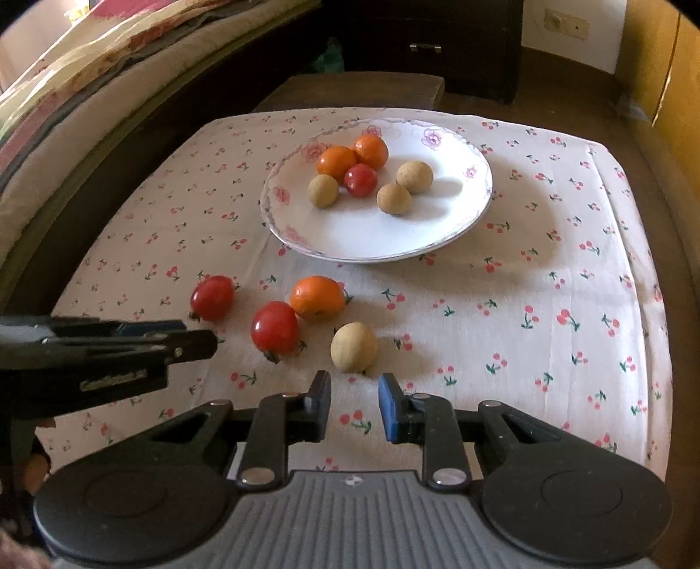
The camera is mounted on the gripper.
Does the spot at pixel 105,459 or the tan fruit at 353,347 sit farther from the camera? tan fruit at 353,347
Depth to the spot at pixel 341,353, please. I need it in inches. 7.4
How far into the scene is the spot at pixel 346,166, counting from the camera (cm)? 26.4
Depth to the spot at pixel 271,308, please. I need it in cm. 20.4
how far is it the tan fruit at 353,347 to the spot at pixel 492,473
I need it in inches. 5.3
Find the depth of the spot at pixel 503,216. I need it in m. 0.244
